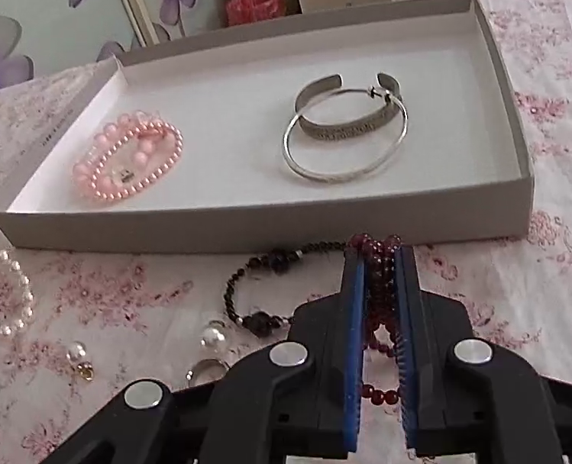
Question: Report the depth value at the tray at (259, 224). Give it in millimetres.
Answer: Approximately 208 mm.

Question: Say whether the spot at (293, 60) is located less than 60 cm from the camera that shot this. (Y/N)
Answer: Y

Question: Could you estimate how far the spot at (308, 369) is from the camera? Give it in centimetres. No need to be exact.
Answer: Its depth is about 8 cm.

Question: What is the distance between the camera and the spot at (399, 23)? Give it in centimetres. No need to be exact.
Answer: Roughly 32 cm.

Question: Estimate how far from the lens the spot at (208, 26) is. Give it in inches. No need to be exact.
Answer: It's roughly 78 in from the lens.

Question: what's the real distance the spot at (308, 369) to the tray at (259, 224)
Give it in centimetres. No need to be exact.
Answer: They're about 13 cm apart.

